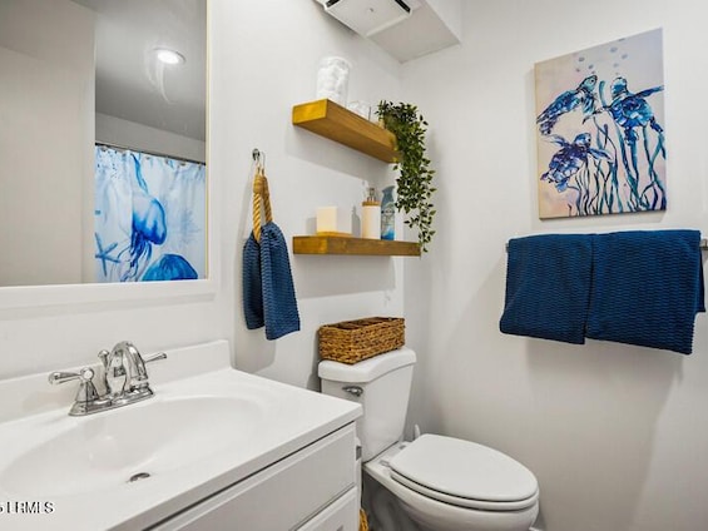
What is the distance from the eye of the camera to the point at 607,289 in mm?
1268

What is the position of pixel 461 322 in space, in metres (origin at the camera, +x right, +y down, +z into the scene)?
(0.46, 0.25, 1.72)

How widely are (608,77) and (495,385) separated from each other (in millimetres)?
1202

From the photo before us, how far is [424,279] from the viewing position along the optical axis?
1838 mm

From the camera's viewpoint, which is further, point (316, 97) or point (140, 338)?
point (316, 97)

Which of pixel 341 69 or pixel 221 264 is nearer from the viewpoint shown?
pixel 221 264

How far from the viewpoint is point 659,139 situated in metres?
1.28

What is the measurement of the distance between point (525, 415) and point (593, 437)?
23 centimetres

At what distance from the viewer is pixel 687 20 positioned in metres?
1.25

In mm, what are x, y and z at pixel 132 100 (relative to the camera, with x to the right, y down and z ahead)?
(-510, -379, 931)

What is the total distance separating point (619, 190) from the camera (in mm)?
1345

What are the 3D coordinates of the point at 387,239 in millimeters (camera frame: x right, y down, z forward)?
(135, -101, 1586)

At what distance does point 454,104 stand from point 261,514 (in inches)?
65.2

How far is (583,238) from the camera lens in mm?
1330

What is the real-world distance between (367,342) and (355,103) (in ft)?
2.79

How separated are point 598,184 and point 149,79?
141 cm

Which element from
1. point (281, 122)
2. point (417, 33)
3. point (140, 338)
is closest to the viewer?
point (140, 338)

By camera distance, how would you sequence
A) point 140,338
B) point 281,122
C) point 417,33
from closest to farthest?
1. point 140,338
2. point 281,122
3. point 417,33

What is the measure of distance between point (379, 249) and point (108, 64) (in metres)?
0.94

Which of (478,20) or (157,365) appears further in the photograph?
(478,20)

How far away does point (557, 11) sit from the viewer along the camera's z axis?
4.91ft

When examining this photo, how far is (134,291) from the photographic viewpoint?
0.91 metres

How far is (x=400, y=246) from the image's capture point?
62.5 inches
